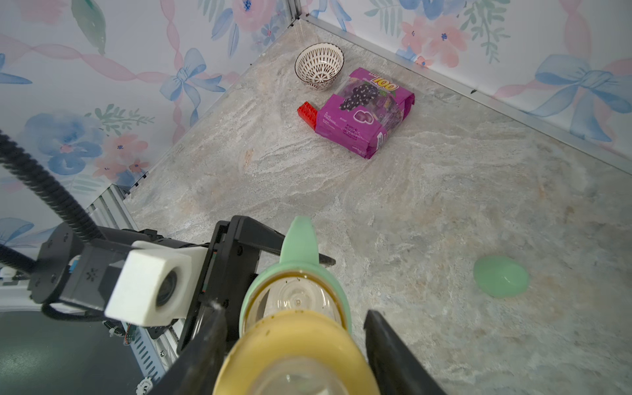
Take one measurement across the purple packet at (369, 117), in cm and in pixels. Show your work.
True size ≈ 13.8 cm
Edge pixels: (338, 90), (389, 134)
Size in the image = √((389 − 338)² + (134 − 90)²) = 67 px
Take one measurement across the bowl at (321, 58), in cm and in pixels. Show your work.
True size ≈ 10.1 cm
Edge pixels: (301, 53), (337, 75)
Size in the image = √((337 − 301)² + (75 − 53)²) = 42 px
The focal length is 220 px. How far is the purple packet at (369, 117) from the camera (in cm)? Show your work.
Depth = focal length × true size ÷ size in the image = 220 × 13.8 ÷ 67 = 45.3 cm
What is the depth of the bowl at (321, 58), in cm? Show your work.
Depth = focal length × true size ÷ size in the image = 220 × 10.1 ÷ 42 = 52.9 cm
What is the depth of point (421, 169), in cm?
44.5
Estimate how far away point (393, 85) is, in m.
0.45
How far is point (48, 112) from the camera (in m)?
0.45
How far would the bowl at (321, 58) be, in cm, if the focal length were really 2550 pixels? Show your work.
Depth = focal length × true size ÷ size in the image = 2550 × 10.1 ÷ 42 = 613.2 cm
